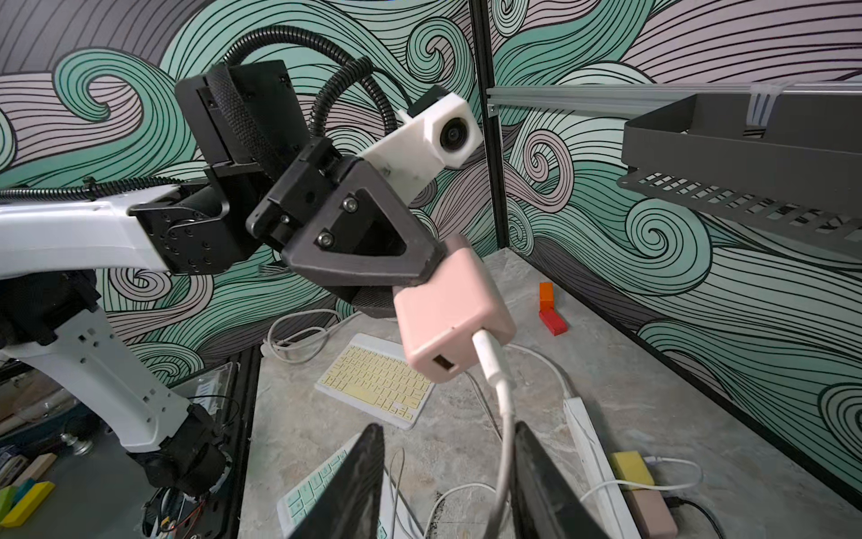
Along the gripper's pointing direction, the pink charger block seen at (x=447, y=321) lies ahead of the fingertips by 3.1 cm.
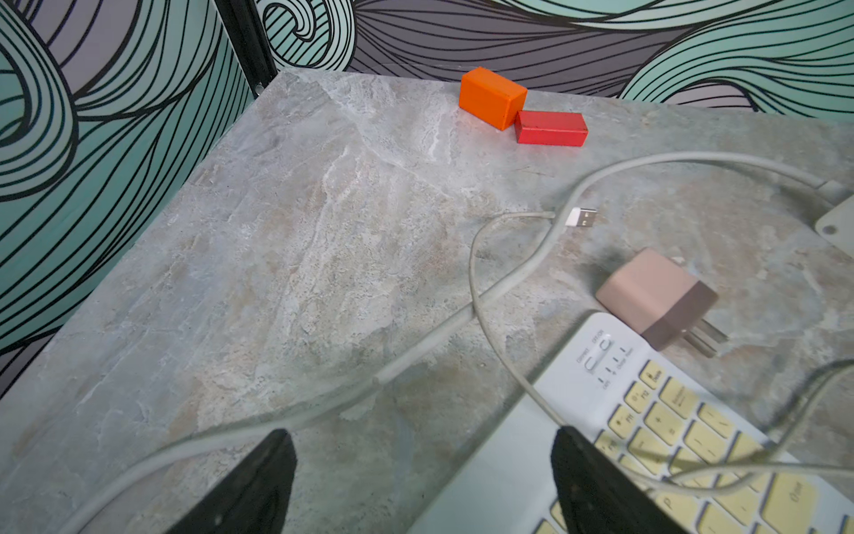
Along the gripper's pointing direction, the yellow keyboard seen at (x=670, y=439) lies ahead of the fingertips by 3.5 cm.
